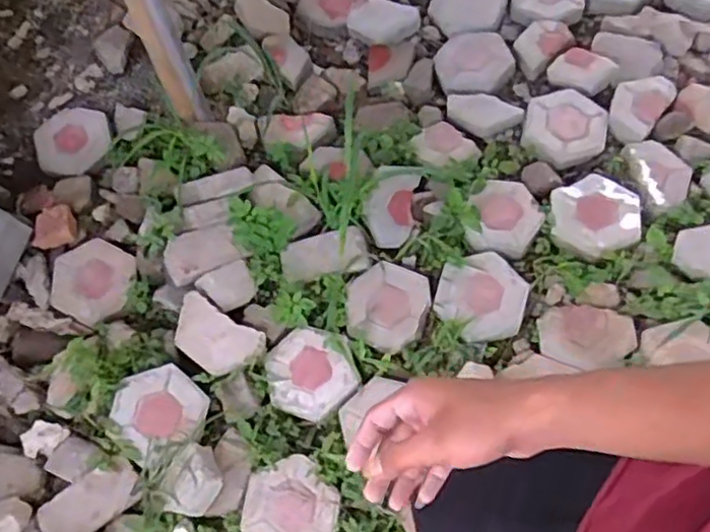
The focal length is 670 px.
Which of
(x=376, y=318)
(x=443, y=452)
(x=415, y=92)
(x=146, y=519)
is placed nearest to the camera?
(x=443, y=452)

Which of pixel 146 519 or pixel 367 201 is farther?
pixel 367 201

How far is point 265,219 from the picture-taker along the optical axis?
1566 mm

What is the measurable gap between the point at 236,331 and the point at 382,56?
88.2 centimetres

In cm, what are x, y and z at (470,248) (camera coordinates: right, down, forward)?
(27.8, -4.3, 163.7)

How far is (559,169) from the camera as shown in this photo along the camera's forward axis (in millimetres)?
1716

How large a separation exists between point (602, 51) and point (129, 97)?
4.225ft

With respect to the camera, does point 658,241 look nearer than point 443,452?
No

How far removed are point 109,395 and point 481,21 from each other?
1397mm

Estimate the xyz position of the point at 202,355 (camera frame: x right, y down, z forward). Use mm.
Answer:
(-345, 203, 1511)

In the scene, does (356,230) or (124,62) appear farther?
(124,62)

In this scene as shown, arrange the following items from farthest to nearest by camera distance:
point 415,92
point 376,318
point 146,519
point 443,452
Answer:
point 415,92 > point 376,318 > point 146,519 > point 443,452

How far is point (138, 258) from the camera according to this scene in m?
1.609

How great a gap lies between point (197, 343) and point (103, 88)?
0.810 metres

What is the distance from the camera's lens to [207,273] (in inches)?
61.26

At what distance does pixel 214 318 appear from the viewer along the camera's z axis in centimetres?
152.0

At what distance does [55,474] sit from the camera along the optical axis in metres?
1.413

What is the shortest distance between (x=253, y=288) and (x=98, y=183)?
528mm

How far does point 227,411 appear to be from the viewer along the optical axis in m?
1.470

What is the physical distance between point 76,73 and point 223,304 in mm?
847

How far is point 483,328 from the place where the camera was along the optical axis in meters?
1.556

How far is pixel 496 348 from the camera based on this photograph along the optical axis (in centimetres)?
151.4

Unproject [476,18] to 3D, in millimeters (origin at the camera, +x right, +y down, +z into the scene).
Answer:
(342, -697, 1917)
